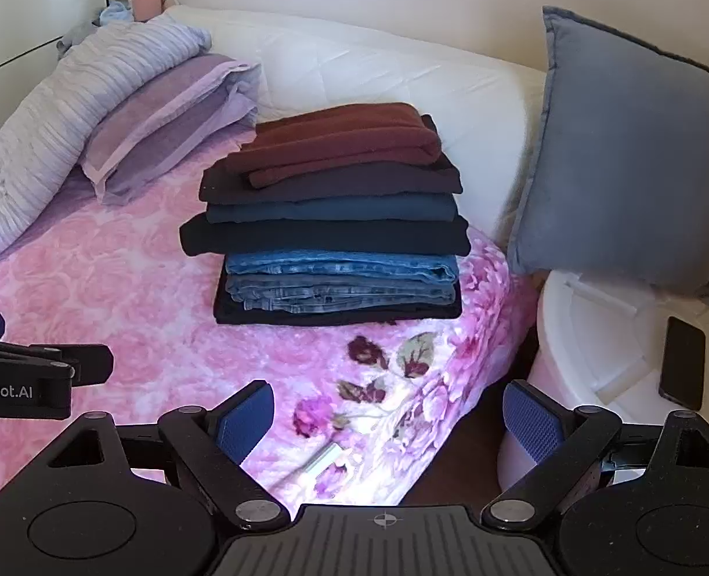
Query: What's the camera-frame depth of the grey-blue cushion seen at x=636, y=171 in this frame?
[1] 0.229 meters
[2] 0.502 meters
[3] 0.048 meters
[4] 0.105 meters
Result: [2] 0.502 meters
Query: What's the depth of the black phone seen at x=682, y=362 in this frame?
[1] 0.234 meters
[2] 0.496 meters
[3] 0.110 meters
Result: [2] 0.496 meters
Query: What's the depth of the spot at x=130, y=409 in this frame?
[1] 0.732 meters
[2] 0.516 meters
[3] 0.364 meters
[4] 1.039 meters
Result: [2] 0.516 meters
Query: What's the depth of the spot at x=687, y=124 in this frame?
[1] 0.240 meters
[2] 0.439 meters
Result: [2] 0.439 meters
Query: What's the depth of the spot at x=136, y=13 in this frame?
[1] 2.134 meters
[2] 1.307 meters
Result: [2] 1.307 meters
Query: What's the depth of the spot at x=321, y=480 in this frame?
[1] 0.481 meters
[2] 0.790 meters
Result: [1] 0.481 meters
